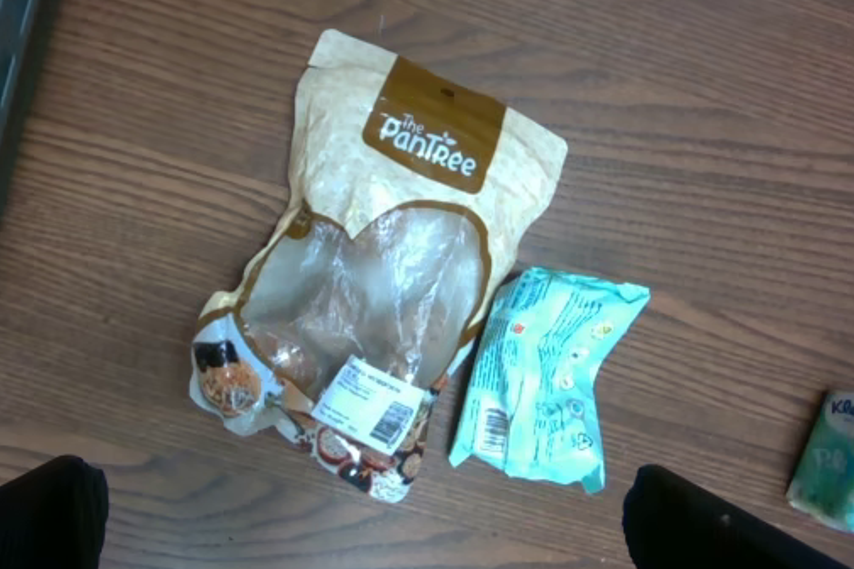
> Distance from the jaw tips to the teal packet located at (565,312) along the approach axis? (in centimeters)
18.2
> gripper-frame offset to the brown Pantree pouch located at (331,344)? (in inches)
left 0.6; down 2.8; forward 6.5
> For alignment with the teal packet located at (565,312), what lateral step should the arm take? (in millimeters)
right 106
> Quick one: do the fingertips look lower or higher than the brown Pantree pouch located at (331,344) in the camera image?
Lower.
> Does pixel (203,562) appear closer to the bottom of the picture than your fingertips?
Yep.
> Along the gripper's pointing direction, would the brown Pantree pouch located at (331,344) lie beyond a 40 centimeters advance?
Nope.
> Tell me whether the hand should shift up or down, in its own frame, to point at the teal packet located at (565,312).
down
